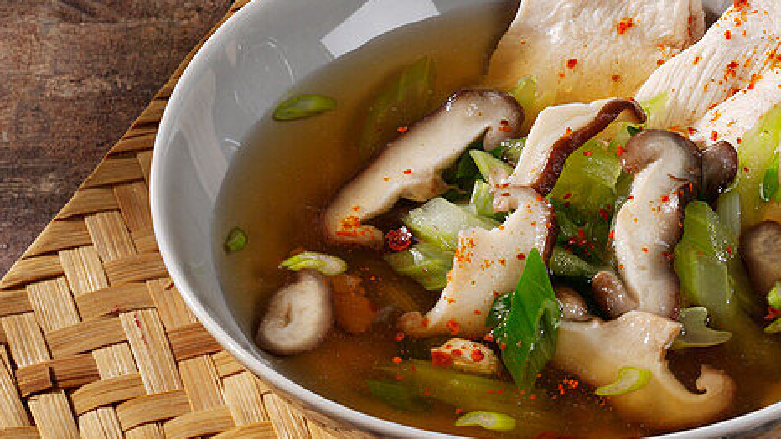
Looking at this picture, how long is the mushroom cap at x=419, y=160 (cm)? Just the number.
=> 4.2
Where along the depth axis is the mushroom cap at x=419, y=160, counting from the camera (cm)? Just the number.
=> 47.6
